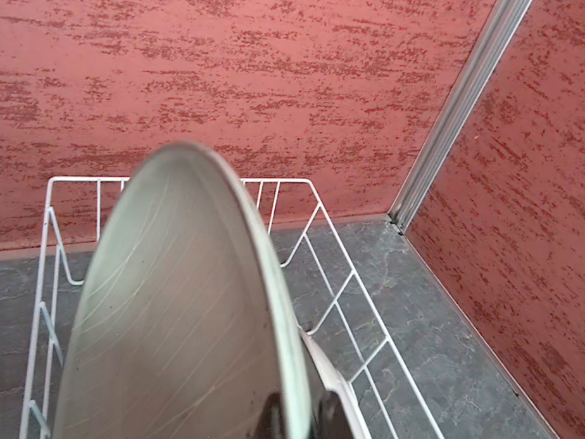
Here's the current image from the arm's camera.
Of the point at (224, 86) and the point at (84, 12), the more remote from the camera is the point at (224, 86).
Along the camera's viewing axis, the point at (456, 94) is 28 in out.
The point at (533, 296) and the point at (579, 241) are 4 in apart.
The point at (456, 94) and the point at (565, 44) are 7 in apart.
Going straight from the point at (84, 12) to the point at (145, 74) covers 3 in.
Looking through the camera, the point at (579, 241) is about 23 in away.
